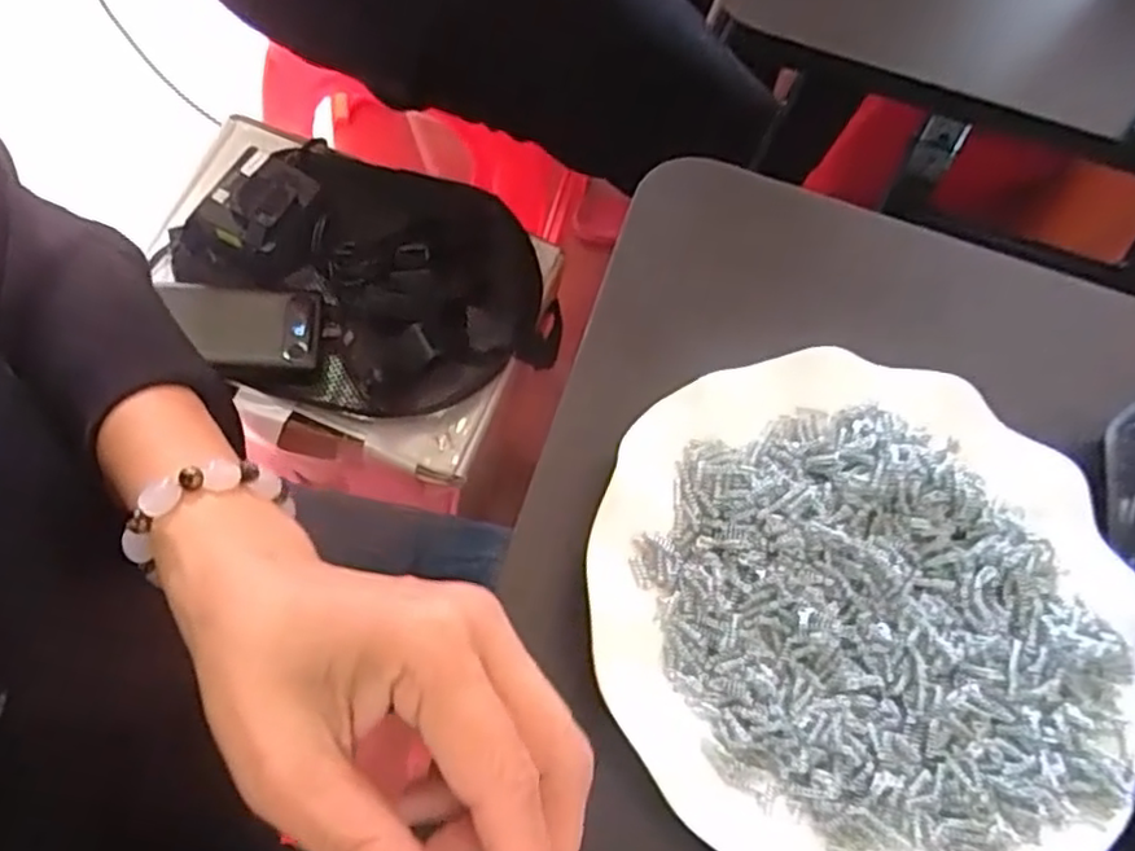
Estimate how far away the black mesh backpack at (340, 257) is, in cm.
64.3
